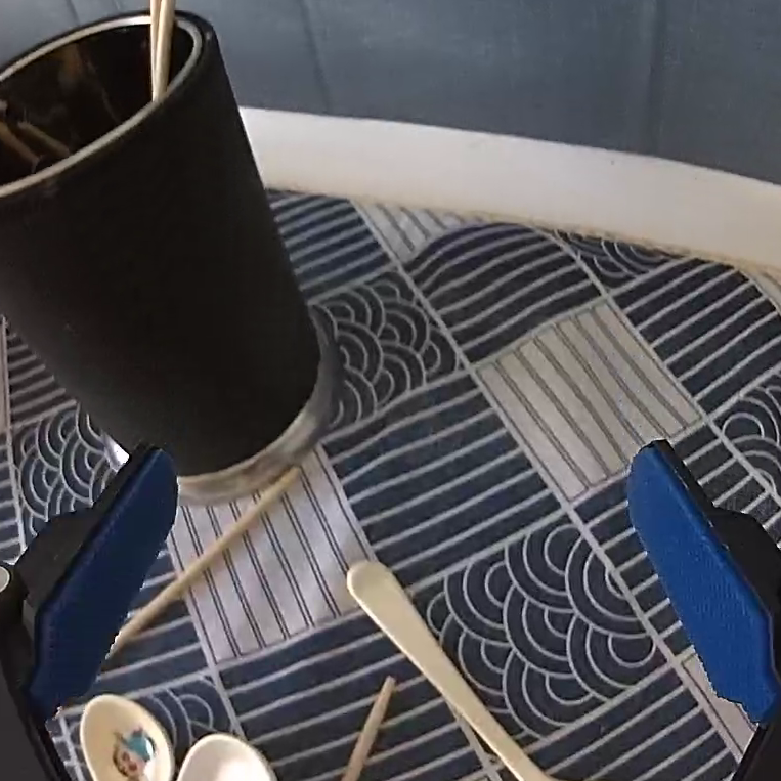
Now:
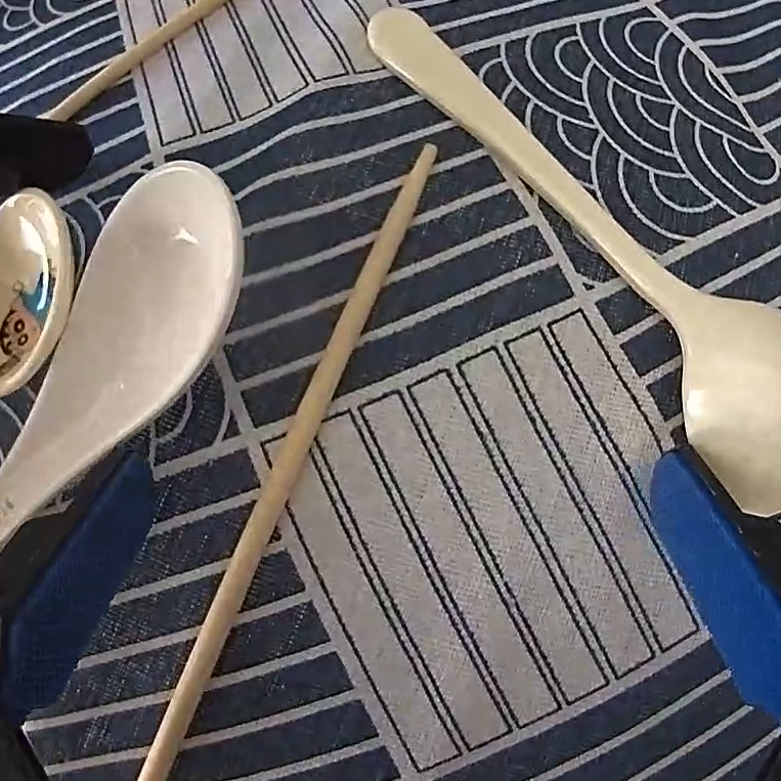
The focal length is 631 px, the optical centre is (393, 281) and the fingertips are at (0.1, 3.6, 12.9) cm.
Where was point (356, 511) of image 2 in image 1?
out of view
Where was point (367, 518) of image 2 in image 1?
out of view
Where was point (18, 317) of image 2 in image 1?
[124, 753]
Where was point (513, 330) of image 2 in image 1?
out of view
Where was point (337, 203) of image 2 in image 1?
[332, 713]
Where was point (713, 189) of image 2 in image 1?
[592, 684]
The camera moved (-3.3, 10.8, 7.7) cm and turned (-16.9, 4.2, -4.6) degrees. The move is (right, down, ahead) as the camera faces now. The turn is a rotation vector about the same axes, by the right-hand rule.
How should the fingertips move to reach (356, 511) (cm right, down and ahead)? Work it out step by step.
Match in image 1: out of view, so can't triangulate
Depth ≈ 11.3 cm
Right of the camera ≈ -0.7 cm
Down from the camera ≈ 4.3 cm
From the fingertips = (right, down, depth) − fingertips = (-0.7, 4.3, 11.3) − (0.1, 3.6, 12.9) = (-0.8, 0.7, -1.6) cm
Between the fingers? yes
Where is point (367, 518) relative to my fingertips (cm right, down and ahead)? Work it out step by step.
Match in image 1: out of view, so can't triangulate
Depth ≈ 11.2 cm
Right of the camera ≈ -0.5 cm
Down from the camera ≈ 4.4 cm
From the fingertips = (right, down, depth) − fingertips = (-0.5, 4.4, 11.2) − (0.1, 3.6, 12.9) = (-0.6, 0.8, -1.7) cm
Between the fingers? yes
